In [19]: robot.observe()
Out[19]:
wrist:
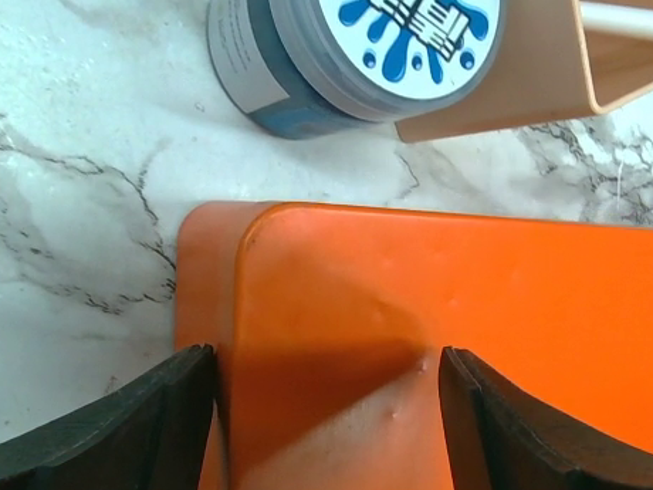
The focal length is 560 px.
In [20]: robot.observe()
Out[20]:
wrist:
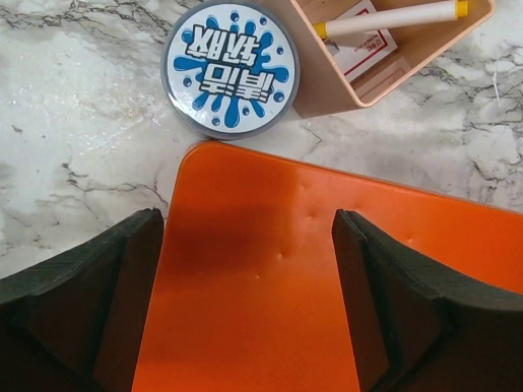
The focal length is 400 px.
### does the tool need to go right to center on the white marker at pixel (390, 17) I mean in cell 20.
yes

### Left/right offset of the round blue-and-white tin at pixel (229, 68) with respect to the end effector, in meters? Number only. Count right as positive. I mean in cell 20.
-0.010

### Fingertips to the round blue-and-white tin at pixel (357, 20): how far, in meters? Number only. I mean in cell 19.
0.086

